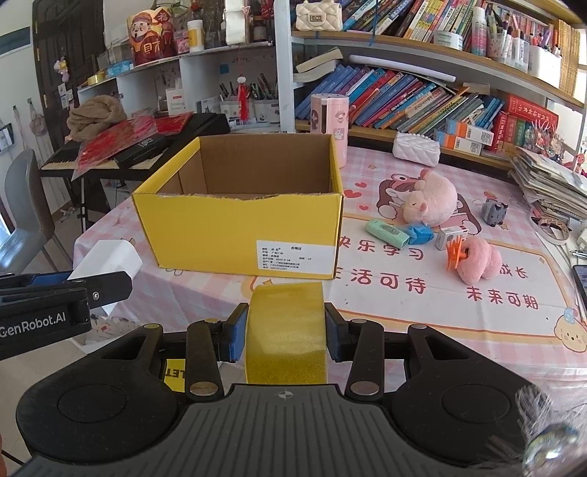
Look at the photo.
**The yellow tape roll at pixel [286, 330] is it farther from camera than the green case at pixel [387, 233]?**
no

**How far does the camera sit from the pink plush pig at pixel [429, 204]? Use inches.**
In this image, the depth of the pink plush pig at pixel [429, 204] is roughly 15in.

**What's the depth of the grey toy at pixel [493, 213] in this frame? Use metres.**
The grey toy at pixel [493, 213] lies at roughly 0.39m from the camera.

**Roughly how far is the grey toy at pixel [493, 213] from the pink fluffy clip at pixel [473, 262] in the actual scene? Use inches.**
Taking depth into account, the grey toy at pixel [493, 213] and the pink fluffy clip at pixel [473, 262] are 8in apart.

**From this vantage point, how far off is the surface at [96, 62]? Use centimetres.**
The distance between the lens and the surface at [96, 62] is 108cm.

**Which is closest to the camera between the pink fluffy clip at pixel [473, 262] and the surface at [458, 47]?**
Between the pink fluffy clip at pixel [473, 262] and the surface at [458, 47], the one closer to the camera is the pink fluffy clip at pixel [473, 262].

